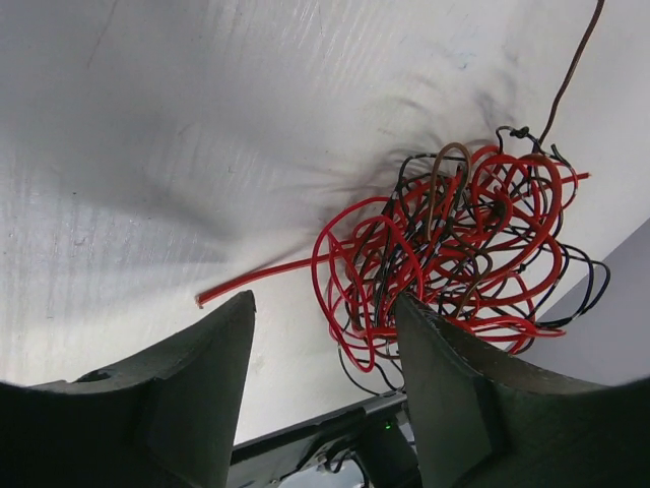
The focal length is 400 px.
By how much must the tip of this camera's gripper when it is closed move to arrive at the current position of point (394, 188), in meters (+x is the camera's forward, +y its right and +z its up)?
(0.023, 0.031, 0.044)

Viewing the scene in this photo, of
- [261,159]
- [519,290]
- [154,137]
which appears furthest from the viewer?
[519,290]

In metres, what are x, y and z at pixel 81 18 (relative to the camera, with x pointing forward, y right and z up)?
(0.078, -0.049, 0.046)

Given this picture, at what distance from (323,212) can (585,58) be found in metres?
0.137

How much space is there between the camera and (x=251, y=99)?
10.9cm

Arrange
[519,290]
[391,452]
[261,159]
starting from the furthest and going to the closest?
[391,452] > [519,290] > [261,159]

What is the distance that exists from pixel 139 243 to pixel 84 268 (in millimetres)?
18

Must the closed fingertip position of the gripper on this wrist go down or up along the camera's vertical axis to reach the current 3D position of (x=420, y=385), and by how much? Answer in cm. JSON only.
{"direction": "down", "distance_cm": 1.8}

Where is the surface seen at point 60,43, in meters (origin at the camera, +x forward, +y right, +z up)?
(0.079, -0.054, 0.042)

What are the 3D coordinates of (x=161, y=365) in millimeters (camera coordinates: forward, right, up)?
(77, -32, -22)

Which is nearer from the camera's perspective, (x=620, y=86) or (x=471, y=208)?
(x=471, y=208)

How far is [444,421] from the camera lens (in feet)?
0.275

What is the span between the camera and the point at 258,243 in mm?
155

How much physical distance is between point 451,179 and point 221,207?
0.103 metres

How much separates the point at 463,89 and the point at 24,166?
14.1 cm

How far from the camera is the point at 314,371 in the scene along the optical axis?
28.6cm

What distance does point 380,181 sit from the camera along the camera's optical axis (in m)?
0.165

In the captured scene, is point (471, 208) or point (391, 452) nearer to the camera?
point (471, 208)

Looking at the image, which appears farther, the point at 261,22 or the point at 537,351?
the point at 537,351

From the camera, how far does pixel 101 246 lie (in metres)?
0.119

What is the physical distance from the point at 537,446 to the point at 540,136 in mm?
193

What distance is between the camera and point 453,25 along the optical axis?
0.126 metres

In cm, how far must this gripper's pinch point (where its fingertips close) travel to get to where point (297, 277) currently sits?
3.9

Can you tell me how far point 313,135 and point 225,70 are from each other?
3.7 centimetres

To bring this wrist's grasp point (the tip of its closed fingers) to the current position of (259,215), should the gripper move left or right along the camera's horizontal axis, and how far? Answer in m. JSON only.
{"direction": "left", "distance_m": 0.023}

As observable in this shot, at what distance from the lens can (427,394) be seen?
9.8cm

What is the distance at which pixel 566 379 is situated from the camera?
6.6 cm
